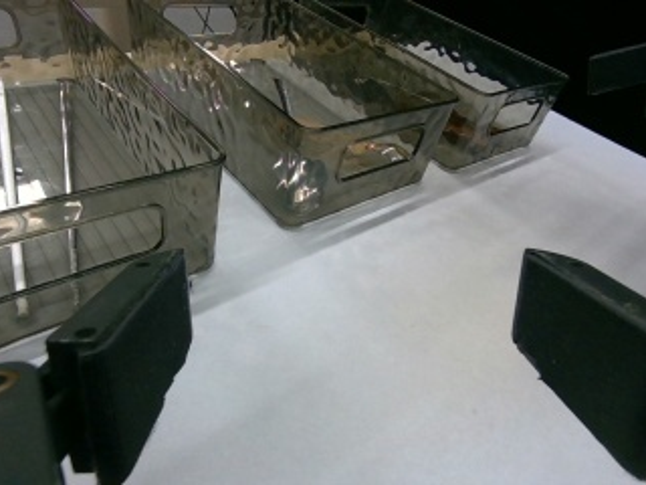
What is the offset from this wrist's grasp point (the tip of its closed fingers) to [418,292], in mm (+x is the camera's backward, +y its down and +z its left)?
(-166, 24, -53)

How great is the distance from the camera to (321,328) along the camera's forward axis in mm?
243

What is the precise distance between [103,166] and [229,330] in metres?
0.161

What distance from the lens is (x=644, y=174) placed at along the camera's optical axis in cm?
48.8

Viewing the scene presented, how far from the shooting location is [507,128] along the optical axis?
41.7cm

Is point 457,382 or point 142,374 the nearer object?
point 142,374

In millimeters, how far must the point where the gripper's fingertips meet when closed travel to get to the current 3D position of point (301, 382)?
120

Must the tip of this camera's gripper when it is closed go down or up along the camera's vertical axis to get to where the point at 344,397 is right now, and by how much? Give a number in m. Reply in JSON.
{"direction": "down", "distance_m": 0.068}

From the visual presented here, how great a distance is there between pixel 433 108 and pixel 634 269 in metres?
0.209

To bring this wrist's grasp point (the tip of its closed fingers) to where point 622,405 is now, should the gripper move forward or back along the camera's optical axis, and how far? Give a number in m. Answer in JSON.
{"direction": "back", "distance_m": 0.042}

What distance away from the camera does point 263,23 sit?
1.556ft

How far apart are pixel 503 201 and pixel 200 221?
0.274 metres

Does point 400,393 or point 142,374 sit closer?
point 142,374

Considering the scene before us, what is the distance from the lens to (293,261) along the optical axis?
27.6 cm

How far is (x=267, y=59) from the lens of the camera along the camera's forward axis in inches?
19.54

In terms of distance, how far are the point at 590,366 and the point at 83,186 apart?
297 mm

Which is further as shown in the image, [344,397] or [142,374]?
[344,397]

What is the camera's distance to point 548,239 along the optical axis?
354 millimetres

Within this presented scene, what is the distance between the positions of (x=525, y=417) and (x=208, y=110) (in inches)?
11.16

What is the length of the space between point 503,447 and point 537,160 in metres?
0.337

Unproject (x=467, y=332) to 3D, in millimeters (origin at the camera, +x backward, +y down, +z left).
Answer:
(-262, 54, -86)

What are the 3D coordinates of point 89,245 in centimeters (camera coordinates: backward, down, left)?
(-24.9, 0.2, 13.4)

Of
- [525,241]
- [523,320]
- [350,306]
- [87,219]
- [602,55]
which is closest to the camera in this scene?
[523,320]

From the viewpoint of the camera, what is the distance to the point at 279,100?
439 mm

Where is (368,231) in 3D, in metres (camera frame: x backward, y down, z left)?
(-0.315, -0.008, -0.032)

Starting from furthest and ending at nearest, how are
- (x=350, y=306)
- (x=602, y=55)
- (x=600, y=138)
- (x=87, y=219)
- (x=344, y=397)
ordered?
(x=600, y=138) → (x=602, y=55) → (x=350, y=306) → (x=344, y=397) → (x=87, y=219)

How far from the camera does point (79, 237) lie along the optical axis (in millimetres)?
251
